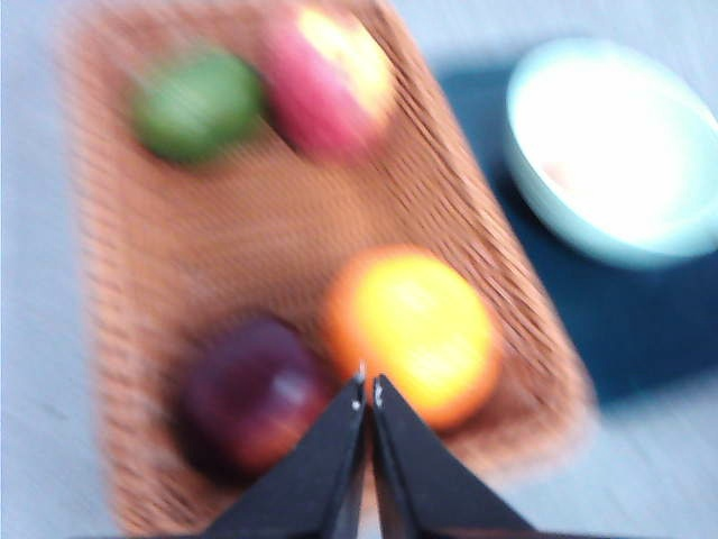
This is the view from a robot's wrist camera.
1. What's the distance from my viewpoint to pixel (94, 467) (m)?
About 0.240 meters from the camera.
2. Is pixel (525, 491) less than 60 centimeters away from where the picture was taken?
Yes.
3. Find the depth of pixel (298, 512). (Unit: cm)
It's 7.3 centimeters away.
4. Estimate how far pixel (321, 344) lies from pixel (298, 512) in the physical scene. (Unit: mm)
Approximately 203 millimeters.
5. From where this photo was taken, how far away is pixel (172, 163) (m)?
Close to 0.309 meters.
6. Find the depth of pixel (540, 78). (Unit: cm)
Depth: 33.8 centimeters.
